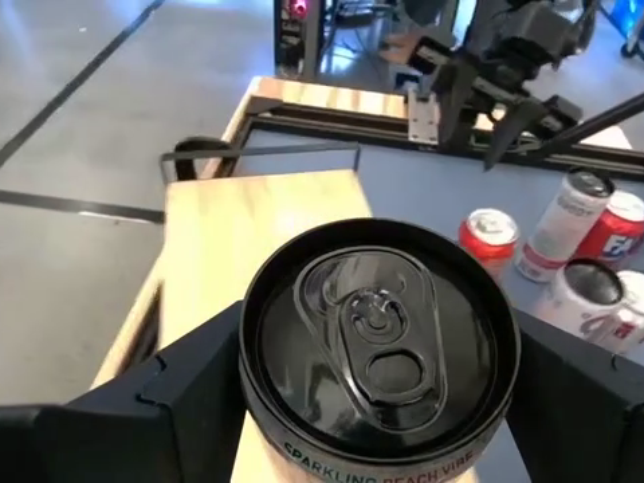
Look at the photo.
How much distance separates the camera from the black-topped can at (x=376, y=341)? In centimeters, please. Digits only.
8.7
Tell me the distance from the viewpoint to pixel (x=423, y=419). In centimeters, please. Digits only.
8.0
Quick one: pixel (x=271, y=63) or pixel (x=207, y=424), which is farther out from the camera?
pixel (x=271, y=63)
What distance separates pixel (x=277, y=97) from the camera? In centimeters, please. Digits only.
89.0
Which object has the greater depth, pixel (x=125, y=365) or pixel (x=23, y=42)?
pixel (x=23, y=42)
